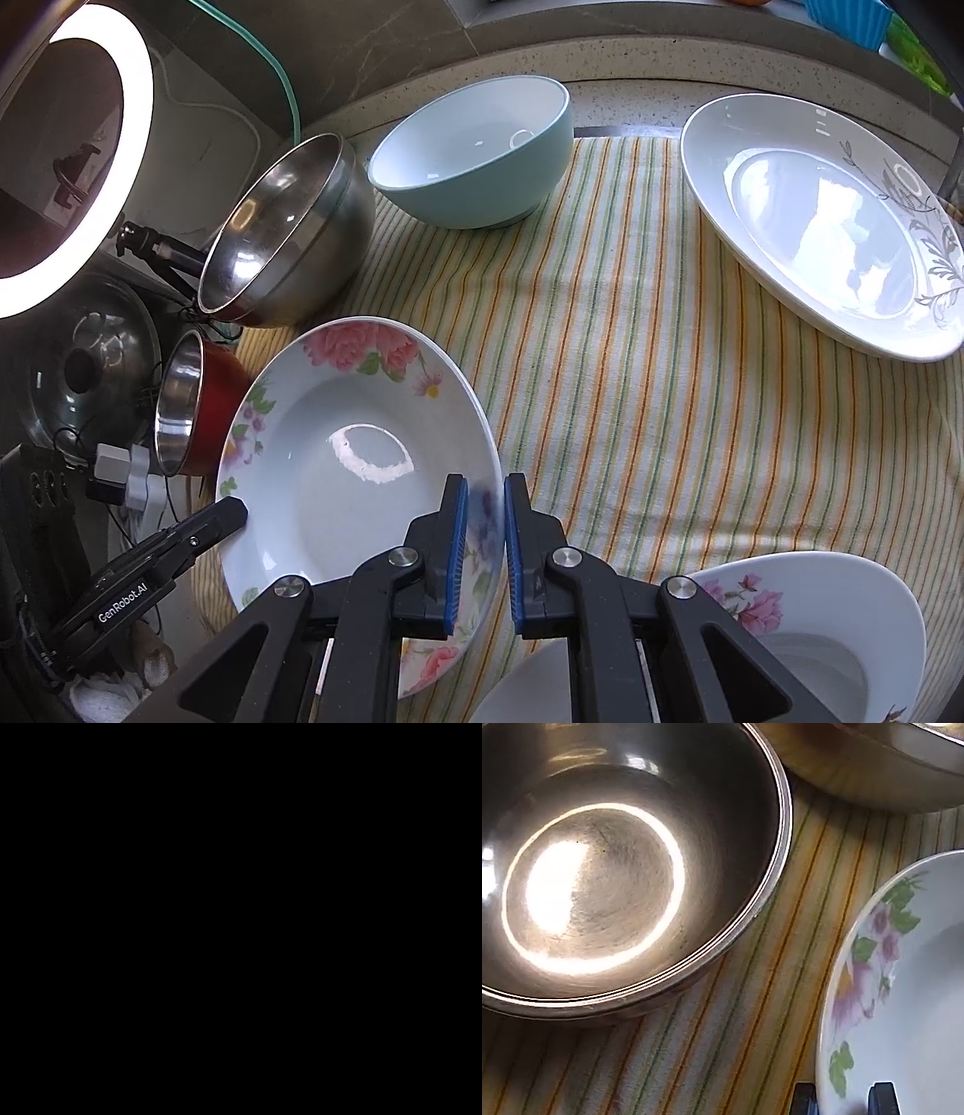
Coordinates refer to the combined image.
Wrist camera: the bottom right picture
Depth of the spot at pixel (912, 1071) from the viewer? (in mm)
Approx. 139mm.

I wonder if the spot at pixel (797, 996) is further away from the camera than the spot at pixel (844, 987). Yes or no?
Yes.

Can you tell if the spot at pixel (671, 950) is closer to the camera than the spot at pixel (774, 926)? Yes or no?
Yes.

